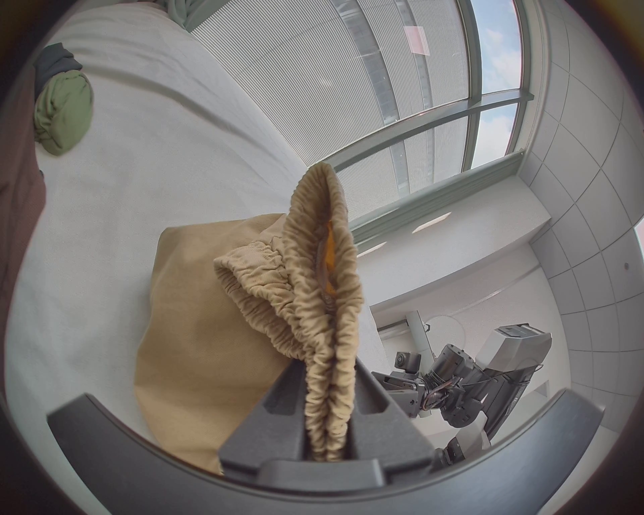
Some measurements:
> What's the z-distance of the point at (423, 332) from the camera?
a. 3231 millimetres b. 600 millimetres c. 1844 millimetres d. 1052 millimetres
c. 1844 millimetres
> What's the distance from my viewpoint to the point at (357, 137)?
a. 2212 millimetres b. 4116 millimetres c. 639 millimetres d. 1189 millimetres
d. 1189 millimetres
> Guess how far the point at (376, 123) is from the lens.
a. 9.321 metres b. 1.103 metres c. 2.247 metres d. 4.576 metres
b. 1.103 metres
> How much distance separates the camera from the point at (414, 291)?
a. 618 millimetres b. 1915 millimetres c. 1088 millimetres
b. 1915 millimetres
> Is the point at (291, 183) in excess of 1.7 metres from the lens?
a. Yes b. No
b. No
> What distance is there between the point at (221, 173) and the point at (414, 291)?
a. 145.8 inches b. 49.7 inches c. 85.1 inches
c. 85.1 inches
